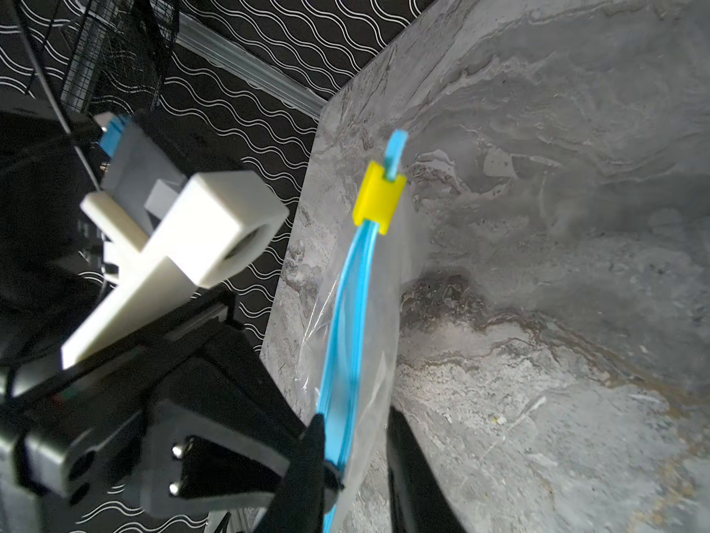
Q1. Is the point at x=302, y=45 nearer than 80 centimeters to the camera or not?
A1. yes

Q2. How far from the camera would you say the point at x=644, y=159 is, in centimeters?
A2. 15.0 centimeters

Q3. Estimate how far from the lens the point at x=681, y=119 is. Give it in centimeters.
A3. 14.1 centimeters

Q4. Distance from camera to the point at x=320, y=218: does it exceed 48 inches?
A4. no

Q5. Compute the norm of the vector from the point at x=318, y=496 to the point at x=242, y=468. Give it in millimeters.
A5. 84 millimeters

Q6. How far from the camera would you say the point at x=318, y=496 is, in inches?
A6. 2.8 inches

